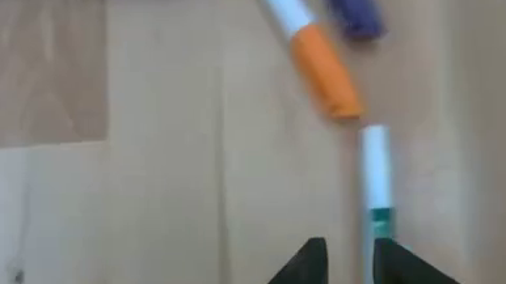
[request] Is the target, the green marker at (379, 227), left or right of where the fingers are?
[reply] Right for the green marker at (379, 227).
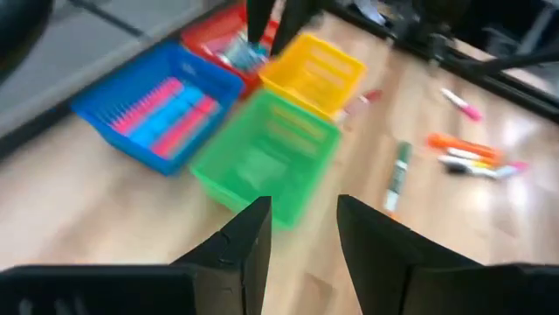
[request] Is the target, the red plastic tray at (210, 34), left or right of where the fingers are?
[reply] Left for the red plastic tray at (210, 34).
